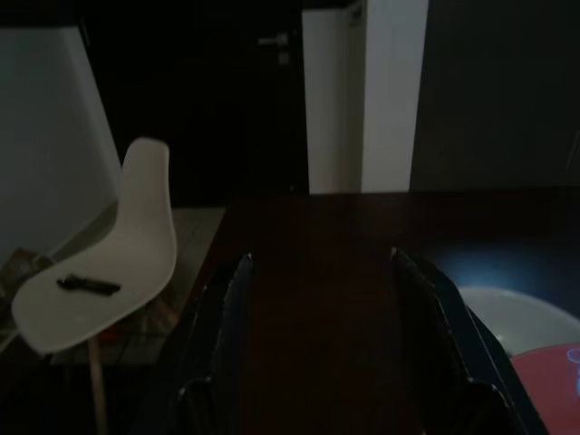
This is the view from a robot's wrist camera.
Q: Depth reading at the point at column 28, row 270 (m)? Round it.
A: 1.14 meters
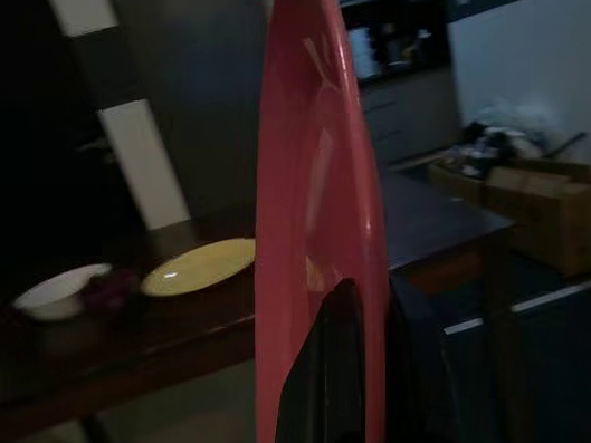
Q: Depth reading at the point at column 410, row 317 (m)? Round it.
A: 0.08 meters
